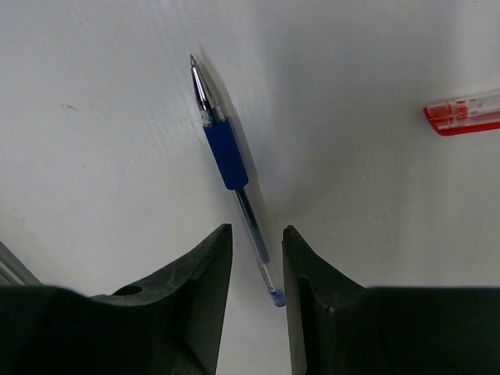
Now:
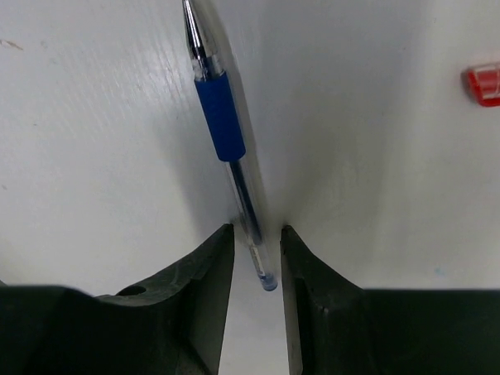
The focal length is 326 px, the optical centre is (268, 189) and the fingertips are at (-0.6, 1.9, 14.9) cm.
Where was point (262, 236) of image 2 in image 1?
[269, 253]
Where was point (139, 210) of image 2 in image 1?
[165, 232]
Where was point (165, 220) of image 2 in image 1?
[186, 240]
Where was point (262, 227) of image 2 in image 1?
[268, 244]
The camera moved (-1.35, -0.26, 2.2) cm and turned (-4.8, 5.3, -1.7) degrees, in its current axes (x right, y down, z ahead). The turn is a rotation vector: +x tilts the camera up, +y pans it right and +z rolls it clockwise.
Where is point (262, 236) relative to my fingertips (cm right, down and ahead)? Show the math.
Same point in image 1: (269, 253)
Lens distortion: small
With the camera's turn undone = (269, 253) rotated by (4.8, -5.3, 1.7) degrees = (237, 225)
Shift in x = 237 − 262 = -25 px
Pixels from centre = 237 − 268 = -31 px
Depth = (focal length × move right − pixels from centre × move ahead) / shift = (326 × (-1.35) − (-31) × 2.2) / (-25) = (-440.1 − (-68.2)) / (-25) = -371.9 / (-25) = 14.9 cm
Right of the camera = (x − centre x) × depth / focal length = (262 − 268) × 14.9 / 326 = -0.3 cm
Down from the camera = (y − centre y) × depth / focal length = (236 − 189) × 14.9 / 326 = 2.1 cm
Offset = (right, down, depth) − fingertips = (-0.3, 2.1, 14.9) − (-0.6, 1.9, 14.9) = (0.3, 0.2, 0.0) cm
Between the fingers? yes
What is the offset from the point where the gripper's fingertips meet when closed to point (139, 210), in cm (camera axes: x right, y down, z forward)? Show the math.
Same point in image 1: (165, 232)
Lens distortion: small
With the camera's turn undone = (165, 232) rotated by (4.8, -5.3, 1.7) degrees = (131, 202)
Shift in x = 131 − 139 = -8 px, too small to triangulate
Estimated depth ≈ 14.6 cm
Right of the camera = (x − centre x) × depth / focal length = (139 − 268) × 14.6 / 326 = -5.8 cm
Down from the camera = (y − centre y) × depth / focal length = (210 − 189) × 14.6 / 326 = 0.9 cm
Offset = (right, down, depth) − fingertips = (-5.8, 0.9, 14.6) − (-0.6, 1.9, 14.9) = (-5.2, -1.0, -0.3) cm
Between the fingers? no
